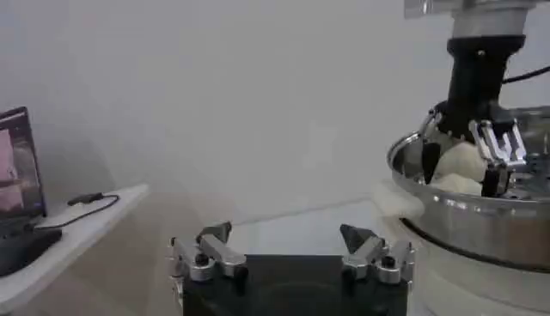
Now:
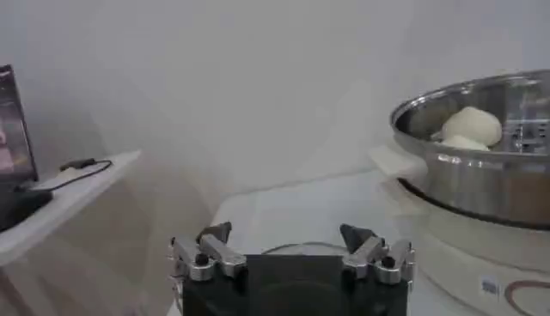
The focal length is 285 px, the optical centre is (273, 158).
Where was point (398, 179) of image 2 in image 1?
[397, 218]
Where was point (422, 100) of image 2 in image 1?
[416, 136]
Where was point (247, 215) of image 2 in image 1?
[252, 246]
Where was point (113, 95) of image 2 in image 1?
[121, 130]
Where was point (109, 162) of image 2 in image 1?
[116, 197]
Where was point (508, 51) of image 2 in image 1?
hidden
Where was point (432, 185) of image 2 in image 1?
[430, 223]
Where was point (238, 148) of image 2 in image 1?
[242, 179]
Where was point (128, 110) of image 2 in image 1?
[135, 144]
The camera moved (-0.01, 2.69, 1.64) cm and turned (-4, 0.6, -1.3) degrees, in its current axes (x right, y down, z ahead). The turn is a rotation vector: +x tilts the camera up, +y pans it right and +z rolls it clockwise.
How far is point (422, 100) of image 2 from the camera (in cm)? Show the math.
In image 1: (416, 136)
Lens distortion: small
Without the rotation = (416, 136) rotated by (4, -0.6, 1.3) degrees = (414, 119)
Disparity in y = 119 - 100 = 19 px
Pixels from centre = 119 - 158 = -39 px
Depth = (focal length * move down - pixels from centre * move ahead) / disparity = (285 * 2.69 - (-39) * 1.64) / 19 = (766.65 - (-63.96)) / 19 = 830.61 / 19 = 43.7 cm
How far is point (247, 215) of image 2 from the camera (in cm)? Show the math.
In image 1: (252, 246)
Lens distortion: small
Without the rotation = (252, 246) rotated by (4, -0.6, 1.3) degrees = (248, 224)
Disparity in y = 224 - 215 = 9 px, too small to triangulate
Depth ≈ 69.4 cm
